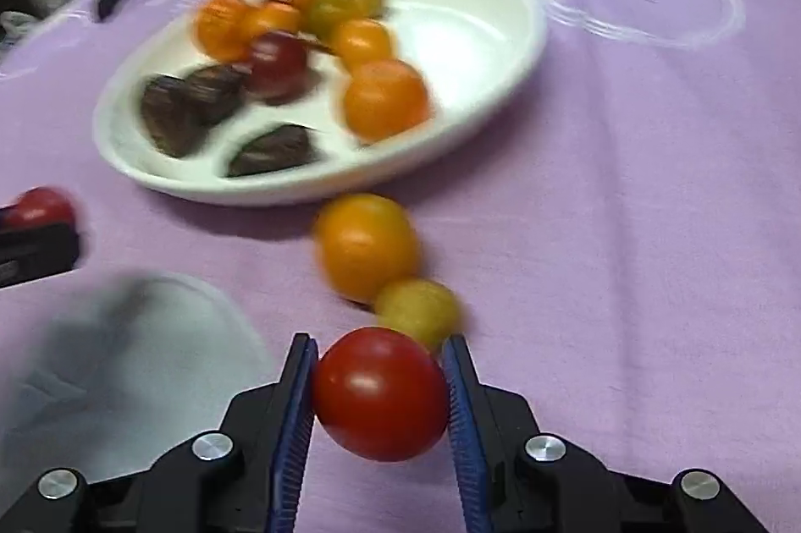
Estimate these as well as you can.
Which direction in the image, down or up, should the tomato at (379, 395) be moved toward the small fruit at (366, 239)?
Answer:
up
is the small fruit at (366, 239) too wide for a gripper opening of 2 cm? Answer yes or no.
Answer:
yes
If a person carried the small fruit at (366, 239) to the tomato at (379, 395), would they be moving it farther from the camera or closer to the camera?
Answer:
closer
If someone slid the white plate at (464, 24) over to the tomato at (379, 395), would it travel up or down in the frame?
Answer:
down
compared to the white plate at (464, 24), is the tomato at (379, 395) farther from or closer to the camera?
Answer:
closer
